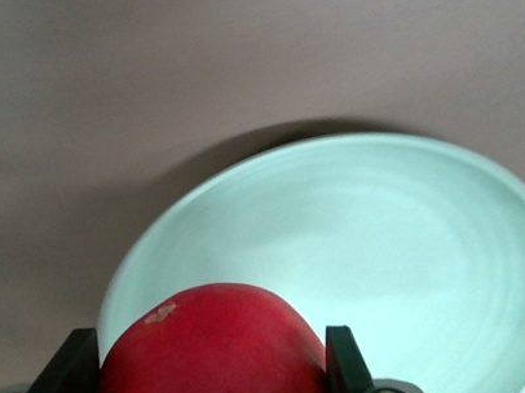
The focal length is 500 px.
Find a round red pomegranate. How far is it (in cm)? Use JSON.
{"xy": [211, 388], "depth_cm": 12.4}
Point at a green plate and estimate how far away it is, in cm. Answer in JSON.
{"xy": [404, 239], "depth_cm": 24.3}
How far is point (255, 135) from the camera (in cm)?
22.2
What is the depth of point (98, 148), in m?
0.219
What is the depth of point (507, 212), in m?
0.231
